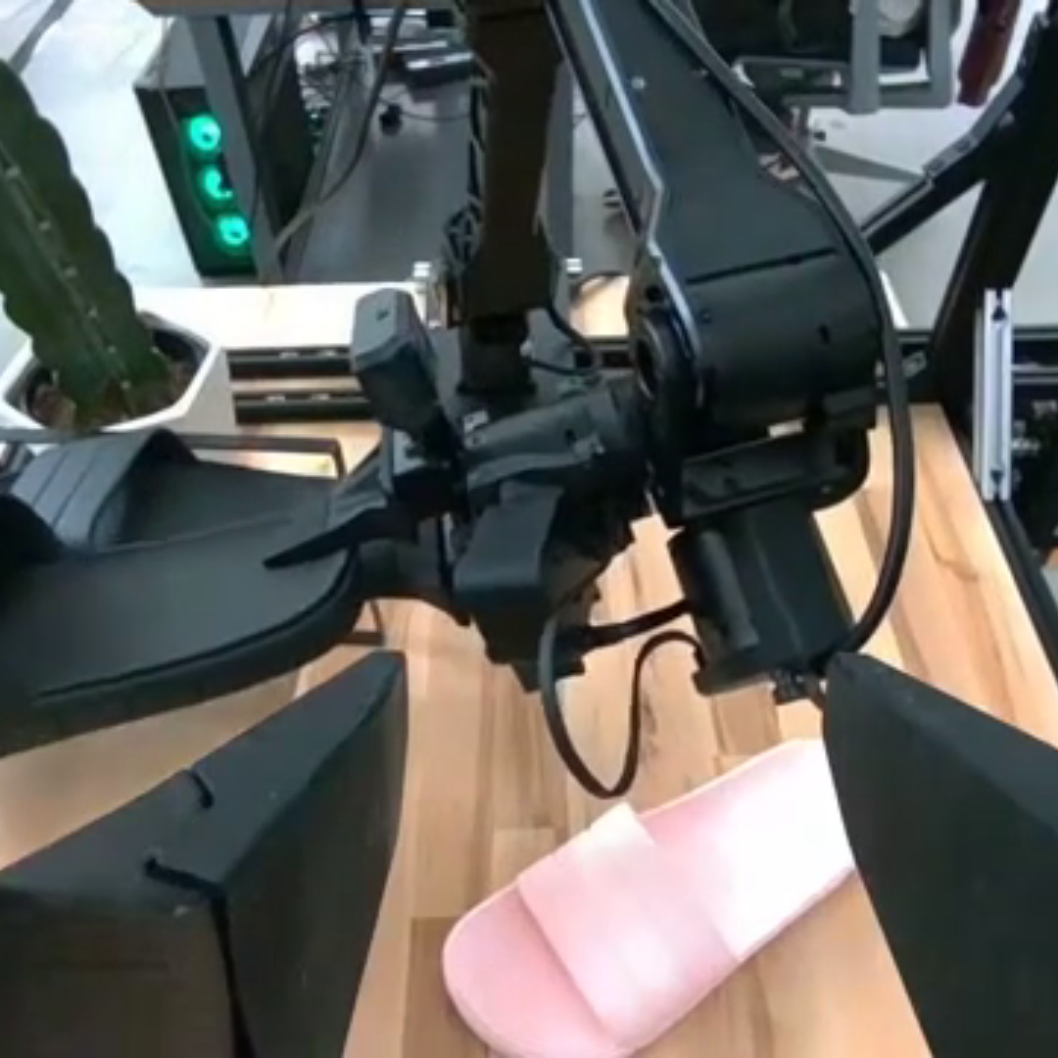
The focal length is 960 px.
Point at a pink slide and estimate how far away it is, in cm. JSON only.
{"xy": [598, 944], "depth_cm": 48.1}
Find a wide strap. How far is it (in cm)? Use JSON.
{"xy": [69, 483], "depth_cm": 46.3}
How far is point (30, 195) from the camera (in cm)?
49.5
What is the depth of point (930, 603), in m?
0.652
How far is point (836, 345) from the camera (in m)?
0.302
